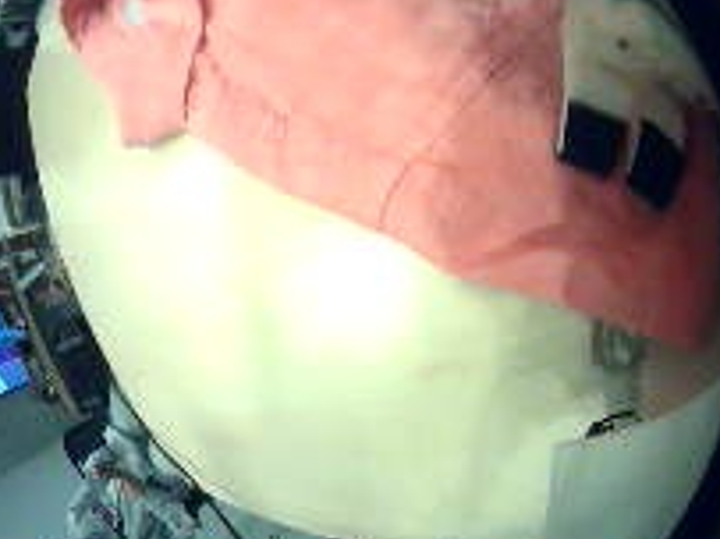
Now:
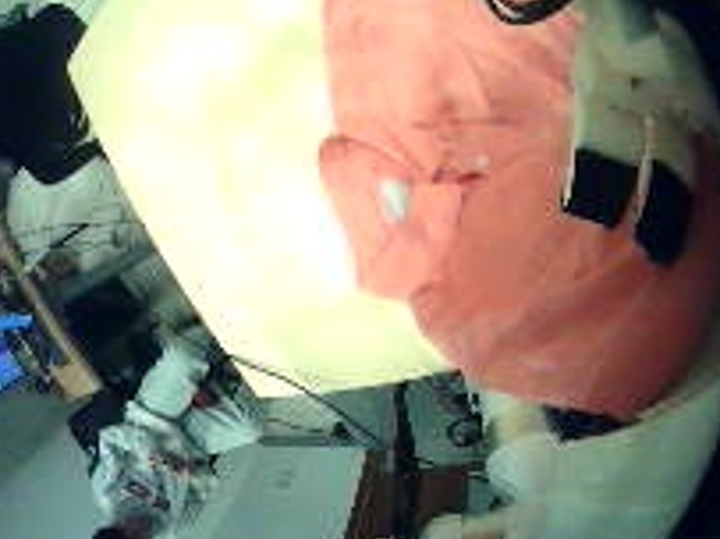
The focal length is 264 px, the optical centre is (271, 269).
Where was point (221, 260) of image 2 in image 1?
[110, 324]
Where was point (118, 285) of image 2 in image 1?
hidden
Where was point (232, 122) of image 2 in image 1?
[89, 141]
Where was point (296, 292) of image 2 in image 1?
[177, 392]
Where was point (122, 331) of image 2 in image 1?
hidden
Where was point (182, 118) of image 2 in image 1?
[65, 143]
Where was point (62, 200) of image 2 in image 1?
hidden
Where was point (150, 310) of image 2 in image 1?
hidden
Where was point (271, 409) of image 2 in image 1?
hidden
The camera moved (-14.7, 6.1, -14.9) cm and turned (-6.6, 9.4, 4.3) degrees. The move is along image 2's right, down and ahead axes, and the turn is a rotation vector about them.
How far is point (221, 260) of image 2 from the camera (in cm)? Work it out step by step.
Match in image 1: (110, 324)
Lens distortion: too large to triangulate
Depth ≈ 39.1 cm
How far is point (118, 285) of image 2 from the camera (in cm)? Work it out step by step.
Match in image 1: hidden, so can't triangulate
Depth ≈ 191.0 cm
